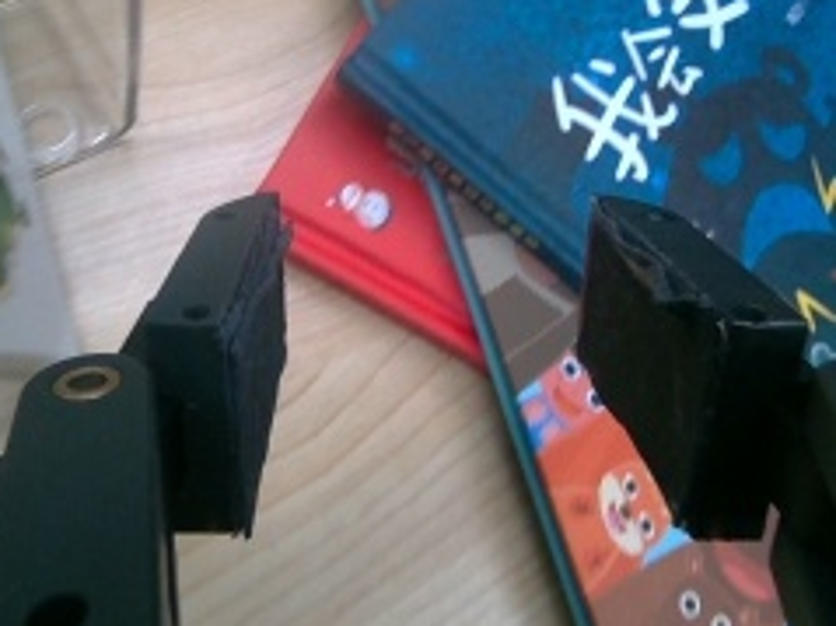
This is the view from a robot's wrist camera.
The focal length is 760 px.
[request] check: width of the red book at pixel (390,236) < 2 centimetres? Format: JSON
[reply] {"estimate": false}
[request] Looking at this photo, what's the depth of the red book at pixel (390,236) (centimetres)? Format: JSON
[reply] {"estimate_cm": 19.3}
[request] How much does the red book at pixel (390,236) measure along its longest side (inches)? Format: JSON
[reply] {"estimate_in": 2.8}
